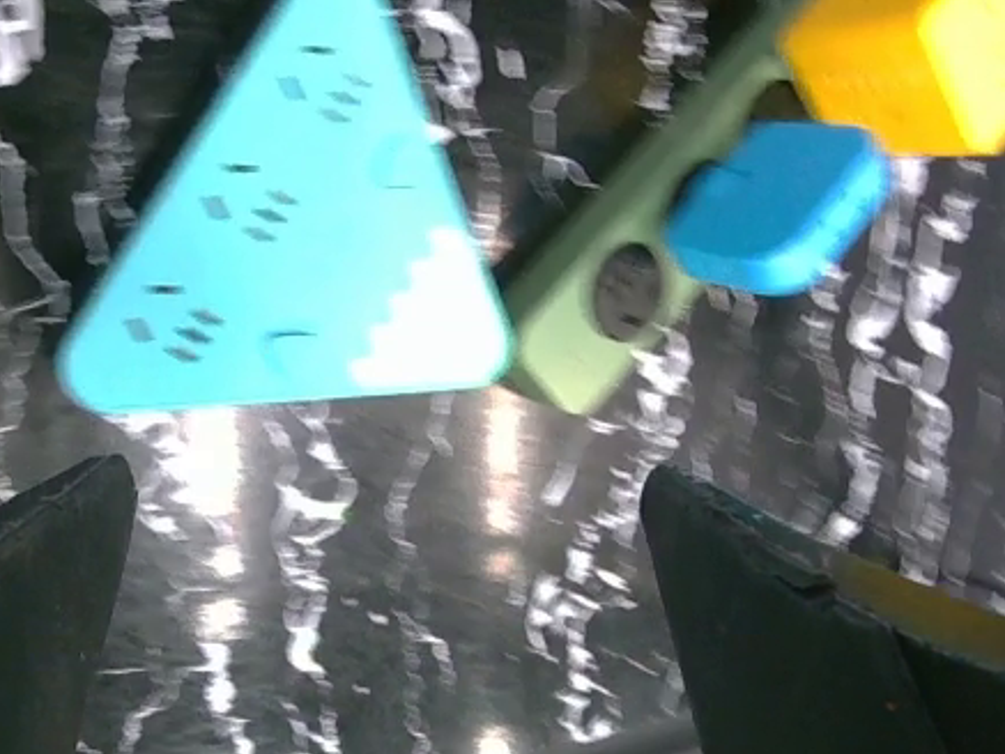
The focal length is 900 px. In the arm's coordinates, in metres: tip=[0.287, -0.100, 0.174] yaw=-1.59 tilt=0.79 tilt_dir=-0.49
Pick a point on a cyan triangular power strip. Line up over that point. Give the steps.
Cyan triangular power strip: at (295, 231)
Where the gripper would land: (213, 360)
Offset right in the image ≈ 0.025 m
Offset up in the image ≈ 0.037 m
Image right, in the arm's axes = (cos(yaw), sin(yaw)) = (cos(-1.59), sin(-1.59)) = (-0.019, -1.000)
Image up, in the arm's axes = (-sin(yaw), cos(yaw)) = (1.000, -0.019)
Move = offset right × image right + offset up × image up = 0.025 × (-0.019, -1.000) + 0.037 × (1.000, -0.019) = (0.037, -0.026) m
Goal = tip + move = (0.287, -0.100) + (0.037, -0.026) = (0.324, -0.126) m
Distance to move = √(0.037² + (-0.026)²) = 0.045 m
Lined up before moving (within 0.02 m)? 0.045 ≥ 0.02, so no
